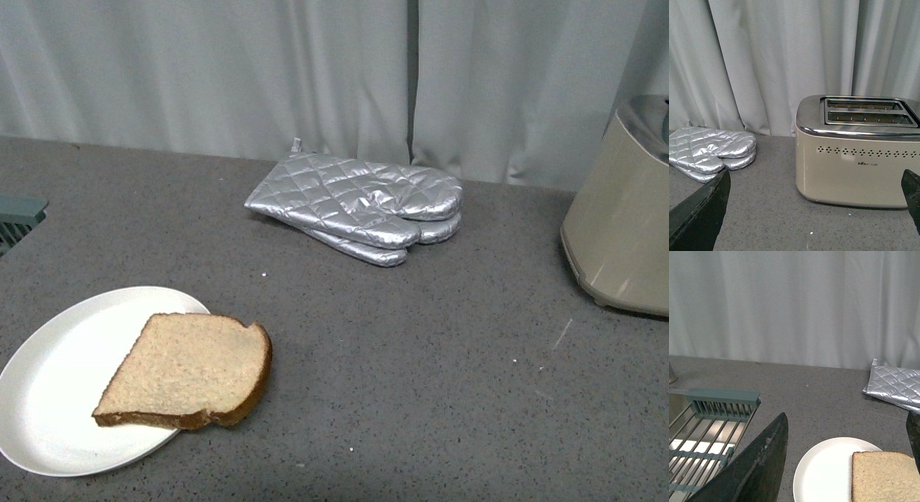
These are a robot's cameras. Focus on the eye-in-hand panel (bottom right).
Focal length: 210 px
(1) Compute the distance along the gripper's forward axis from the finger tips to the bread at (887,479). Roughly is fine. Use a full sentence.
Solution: The approach depth from the fingertips to the bread at (887,479) is about 13 cm.
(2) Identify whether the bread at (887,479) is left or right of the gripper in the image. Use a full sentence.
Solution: With the gripper as reference, the bread at (887,479) sits to the right.
